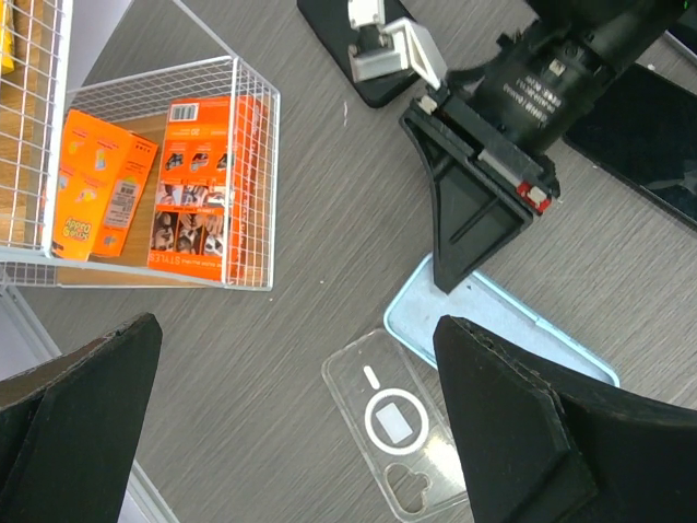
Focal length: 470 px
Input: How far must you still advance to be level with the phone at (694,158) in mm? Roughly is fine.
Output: 182
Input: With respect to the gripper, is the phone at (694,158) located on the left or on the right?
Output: right
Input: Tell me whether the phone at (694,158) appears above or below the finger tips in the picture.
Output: above
